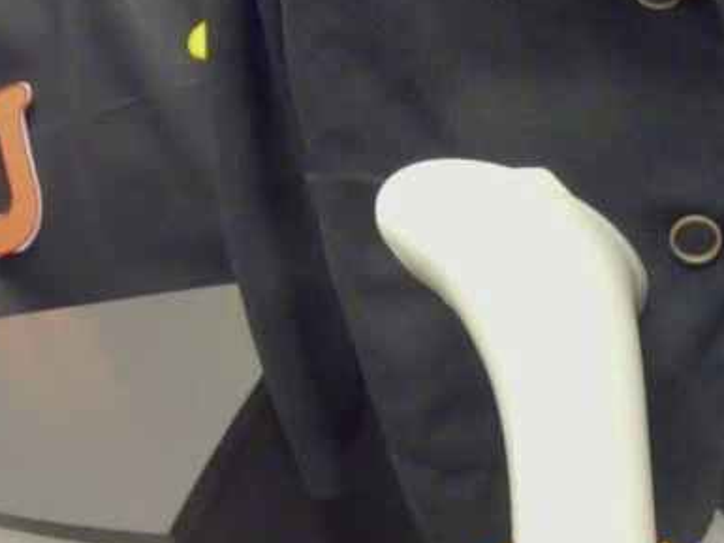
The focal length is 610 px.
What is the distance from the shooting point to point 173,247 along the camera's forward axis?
886mm

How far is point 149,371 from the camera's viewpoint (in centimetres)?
42.7

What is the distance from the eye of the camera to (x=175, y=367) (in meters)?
0.425

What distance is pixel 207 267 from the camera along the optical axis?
2.924 feet

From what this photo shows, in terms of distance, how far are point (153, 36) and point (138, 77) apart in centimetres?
6.8

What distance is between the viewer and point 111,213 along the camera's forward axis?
0.881 metres

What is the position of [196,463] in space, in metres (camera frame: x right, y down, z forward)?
(-0.098, 0.112, 0.307)

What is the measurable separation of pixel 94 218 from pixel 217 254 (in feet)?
0.758

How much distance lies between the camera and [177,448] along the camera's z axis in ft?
1.057

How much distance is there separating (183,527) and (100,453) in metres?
0.088

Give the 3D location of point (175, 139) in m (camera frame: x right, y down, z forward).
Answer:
(-0.279, -0.207, 0.815)

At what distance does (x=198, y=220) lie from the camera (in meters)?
0.861

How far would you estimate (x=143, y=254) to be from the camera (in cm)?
90.1

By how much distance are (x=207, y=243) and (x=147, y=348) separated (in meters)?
0.423

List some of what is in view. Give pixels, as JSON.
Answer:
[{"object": "jacket", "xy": [619, 117]}, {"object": "steamer", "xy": [559, 455]}, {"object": "grey box", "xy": [36, 436]}]
